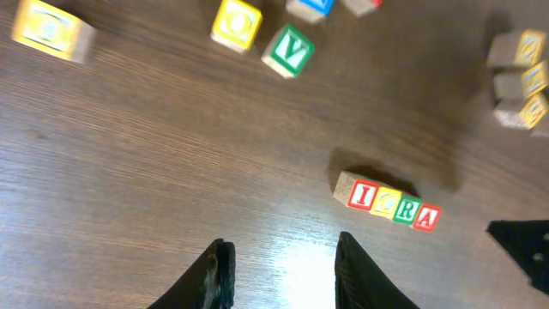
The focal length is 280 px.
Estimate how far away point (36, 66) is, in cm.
21.2
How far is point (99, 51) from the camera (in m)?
0.221
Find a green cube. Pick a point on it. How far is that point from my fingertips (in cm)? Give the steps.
Where the fingertips would meet: at (272, 253), depth ≈ 9.5 cm
Green cube: at (288, 52), depth ≈ 23.1 cm
Forward = object depth - fingertip depth = 23.1 - 9.5 = 13.6 cm
Right of the fingertips ≈ 1.2 cm
Down from the fingertips ≈ -11.8 cm
Straight-line distance = sqrt(forward^2 + right^2 + down^2) = sqrt(13.6^2 + 1.2^2 + (-11.8)^2) = 18.0 cm
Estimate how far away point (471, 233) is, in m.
0.380
